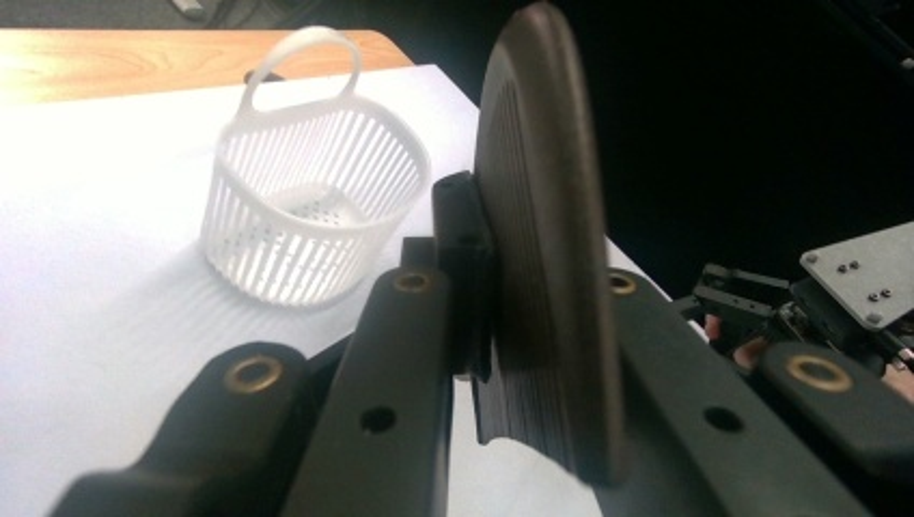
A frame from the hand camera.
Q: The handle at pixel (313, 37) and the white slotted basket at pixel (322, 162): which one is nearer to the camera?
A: the handle
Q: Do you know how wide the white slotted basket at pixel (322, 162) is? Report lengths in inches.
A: ~4 inches
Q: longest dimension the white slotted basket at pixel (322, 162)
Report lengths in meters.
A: ~0.15 meters
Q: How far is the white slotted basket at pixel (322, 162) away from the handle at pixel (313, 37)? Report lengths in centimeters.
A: ~12 centimeters
